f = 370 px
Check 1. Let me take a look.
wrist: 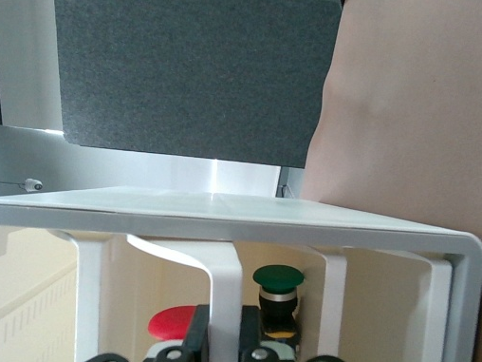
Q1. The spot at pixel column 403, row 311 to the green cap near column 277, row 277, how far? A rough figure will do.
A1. 4 inches

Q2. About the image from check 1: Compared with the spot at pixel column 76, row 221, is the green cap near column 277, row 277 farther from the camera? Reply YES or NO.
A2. YES

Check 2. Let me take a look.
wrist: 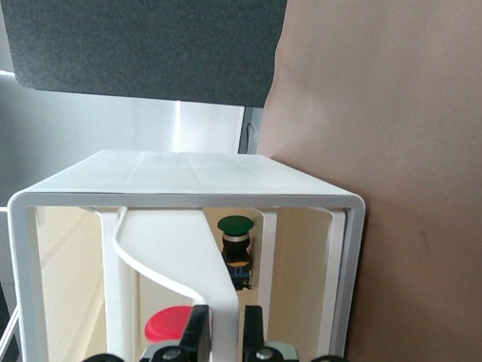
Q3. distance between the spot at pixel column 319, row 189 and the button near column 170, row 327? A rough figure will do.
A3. 7 inches

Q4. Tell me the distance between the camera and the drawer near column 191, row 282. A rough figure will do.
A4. 7 inches

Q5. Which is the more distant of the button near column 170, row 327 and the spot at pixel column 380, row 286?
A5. the spot at pixel column 380, row 286

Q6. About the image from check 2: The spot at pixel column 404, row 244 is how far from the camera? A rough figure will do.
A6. 11 inches

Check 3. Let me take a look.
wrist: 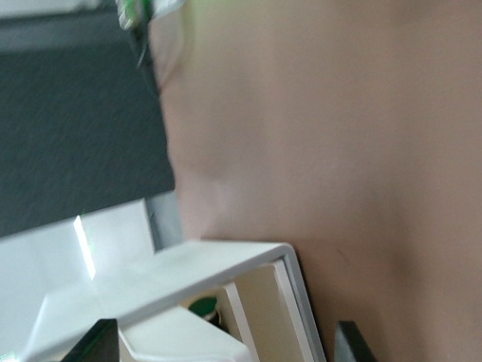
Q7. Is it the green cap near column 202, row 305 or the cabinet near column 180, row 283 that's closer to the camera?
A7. the cabinet

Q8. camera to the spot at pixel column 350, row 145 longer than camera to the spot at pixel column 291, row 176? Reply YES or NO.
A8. NO

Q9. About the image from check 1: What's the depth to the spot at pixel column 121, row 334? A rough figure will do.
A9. 9 inches

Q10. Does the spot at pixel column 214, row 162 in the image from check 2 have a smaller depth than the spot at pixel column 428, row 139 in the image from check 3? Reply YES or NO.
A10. NO

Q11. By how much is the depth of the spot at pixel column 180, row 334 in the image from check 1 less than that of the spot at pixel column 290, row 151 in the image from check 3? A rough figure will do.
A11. 7 inches

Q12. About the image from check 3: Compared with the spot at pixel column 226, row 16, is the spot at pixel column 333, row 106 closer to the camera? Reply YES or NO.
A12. YES

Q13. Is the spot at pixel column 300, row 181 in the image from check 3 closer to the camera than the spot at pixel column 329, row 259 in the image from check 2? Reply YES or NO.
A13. NO

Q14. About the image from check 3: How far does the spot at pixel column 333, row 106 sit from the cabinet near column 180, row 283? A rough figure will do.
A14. 9 inches

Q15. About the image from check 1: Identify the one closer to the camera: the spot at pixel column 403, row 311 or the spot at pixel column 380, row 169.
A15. the spot at pixel column 403, row 311

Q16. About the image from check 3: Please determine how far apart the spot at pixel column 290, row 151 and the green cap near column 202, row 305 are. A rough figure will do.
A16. 9 inches

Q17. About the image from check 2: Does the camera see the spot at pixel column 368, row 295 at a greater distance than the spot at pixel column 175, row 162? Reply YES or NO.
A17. NO

